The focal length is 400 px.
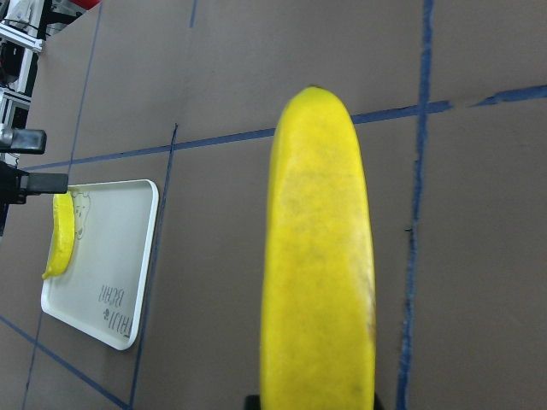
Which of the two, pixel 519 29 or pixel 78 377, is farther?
pixel 78 377

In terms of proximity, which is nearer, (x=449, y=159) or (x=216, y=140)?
(x=449, y=159)

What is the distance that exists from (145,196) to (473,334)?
52.2 cm

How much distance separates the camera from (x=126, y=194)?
703 mm

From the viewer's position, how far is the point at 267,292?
0.117 meters

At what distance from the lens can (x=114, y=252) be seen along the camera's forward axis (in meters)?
0.691

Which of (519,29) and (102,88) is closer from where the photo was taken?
(519,29)

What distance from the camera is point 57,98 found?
3.429 feet

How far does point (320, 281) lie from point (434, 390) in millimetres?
265

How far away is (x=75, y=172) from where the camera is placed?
0.875 m

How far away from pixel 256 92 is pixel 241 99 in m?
0.028

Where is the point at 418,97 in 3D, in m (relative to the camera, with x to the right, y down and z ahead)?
(0.134, -0.099, 0.370)

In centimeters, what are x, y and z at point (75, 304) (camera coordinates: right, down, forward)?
(-38.0, 19.3, 75.4)

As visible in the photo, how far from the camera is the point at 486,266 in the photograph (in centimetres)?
30.7

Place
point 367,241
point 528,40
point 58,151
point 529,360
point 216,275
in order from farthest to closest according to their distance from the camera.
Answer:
point 58,151
point 216,275
point 528,40
point 529,360
point 367,241

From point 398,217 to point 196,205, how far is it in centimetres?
30.4

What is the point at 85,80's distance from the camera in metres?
0.937

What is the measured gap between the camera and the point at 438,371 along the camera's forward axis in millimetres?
316

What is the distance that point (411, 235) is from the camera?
0.351 m

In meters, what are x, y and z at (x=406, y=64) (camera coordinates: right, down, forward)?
(0.128, -0.135, 0.384)

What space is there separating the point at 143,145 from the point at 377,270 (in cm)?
49.2

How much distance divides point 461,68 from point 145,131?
528mm

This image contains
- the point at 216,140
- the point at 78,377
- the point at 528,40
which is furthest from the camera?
the point at 78,377
